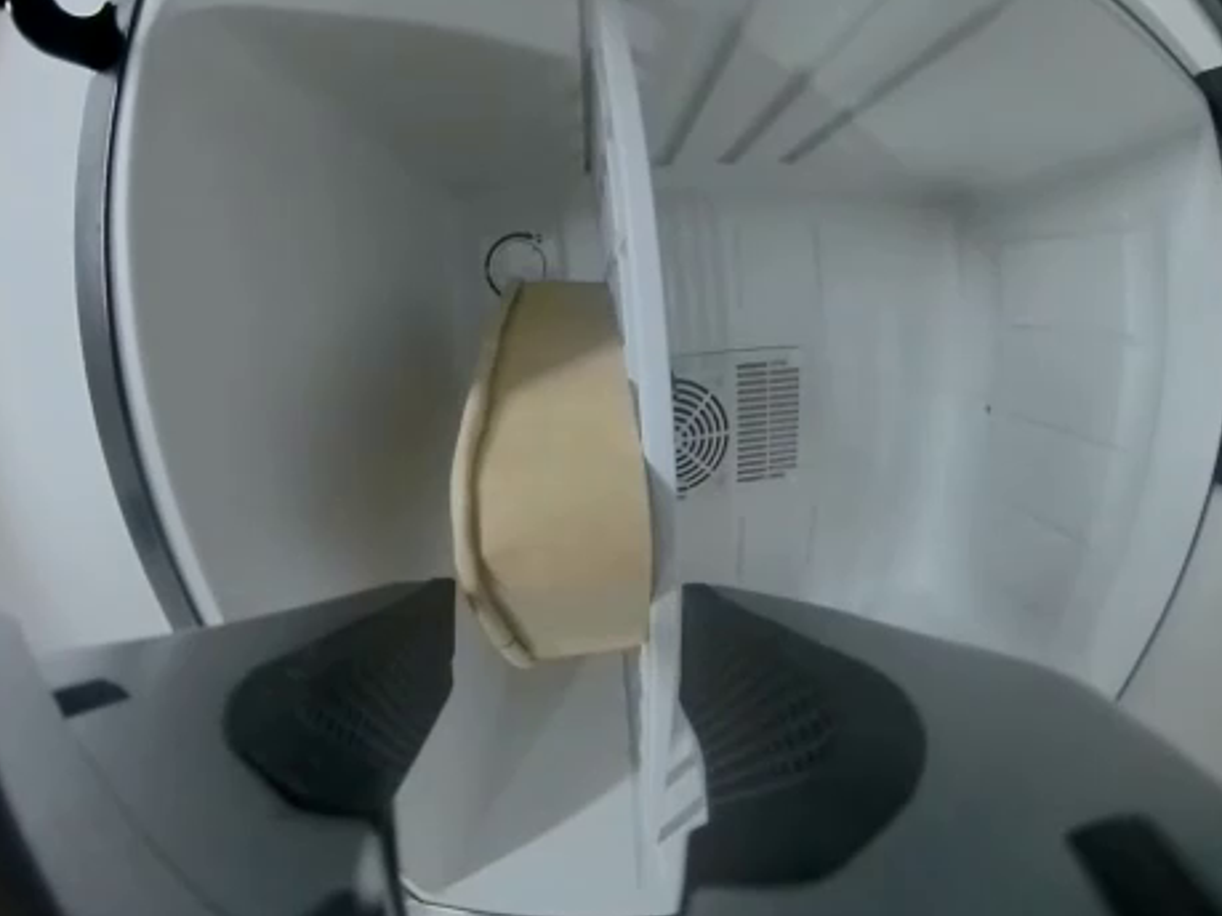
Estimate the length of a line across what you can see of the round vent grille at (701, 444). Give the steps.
Real size: about 6.7 cm
Endpoints: (701, 387), (701, 483)
Apparent size = 483 - 387 = 96 px
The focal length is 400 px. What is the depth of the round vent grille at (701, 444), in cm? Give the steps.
Distance = focal length * real size / apparent size = 400 * 6.7 / 96 = 27.9 cm
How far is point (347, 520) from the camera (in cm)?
14.0
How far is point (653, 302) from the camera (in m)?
0.092
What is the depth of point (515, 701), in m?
0.243
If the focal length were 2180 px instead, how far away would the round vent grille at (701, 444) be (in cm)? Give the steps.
Distance = focal length * real size / apparent size = 2180 * 6.7 / 96 = 152.1 cm
